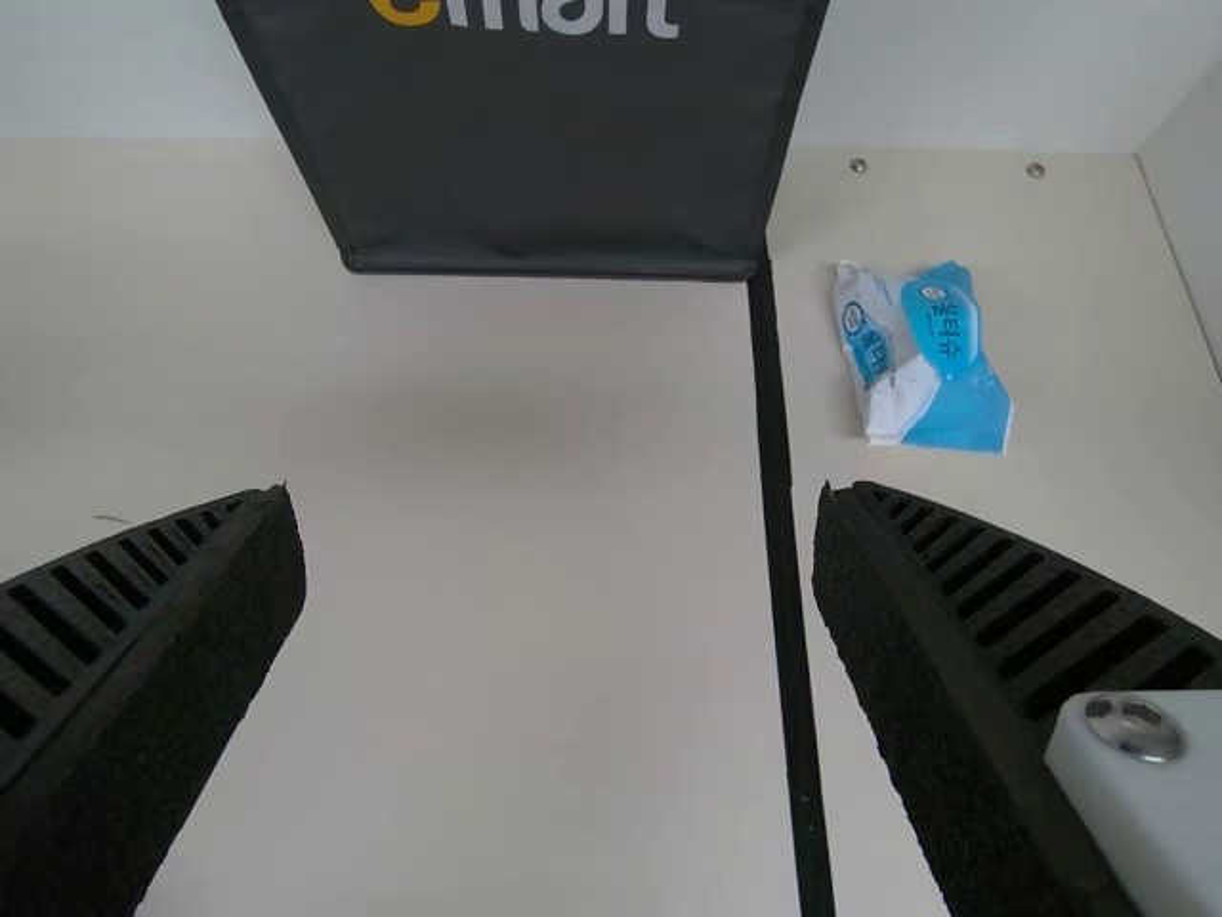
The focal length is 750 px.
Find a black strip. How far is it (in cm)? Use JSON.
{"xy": [812, 858], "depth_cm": 38.3}
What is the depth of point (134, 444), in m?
0.481
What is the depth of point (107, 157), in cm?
58.7
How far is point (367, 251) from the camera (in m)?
0.529
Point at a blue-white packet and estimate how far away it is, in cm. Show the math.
Pixel: (927, 386)
Endpoints: (852, 375), (980, 342)
Size in the image = √((980 - 852)² + (375 - 342)²) = 132 px
Actual size ≈ 7.8 cm
Depth = focal length × actual size / size in the image = 750 × 7.8 / 132 = 44.3 cm
